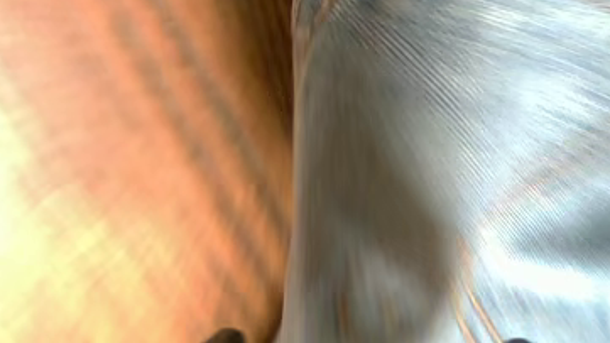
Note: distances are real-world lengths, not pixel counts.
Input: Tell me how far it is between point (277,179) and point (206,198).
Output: 0.018m.
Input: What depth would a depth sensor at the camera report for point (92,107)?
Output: 0.126m.
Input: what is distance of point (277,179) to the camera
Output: 0.145m.
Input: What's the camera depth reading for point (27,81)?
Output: 0.121m.
